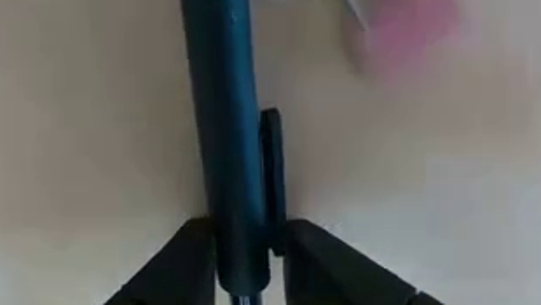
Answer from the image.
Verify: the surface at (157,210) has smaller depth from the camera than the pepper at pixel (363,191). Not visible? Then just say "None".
None
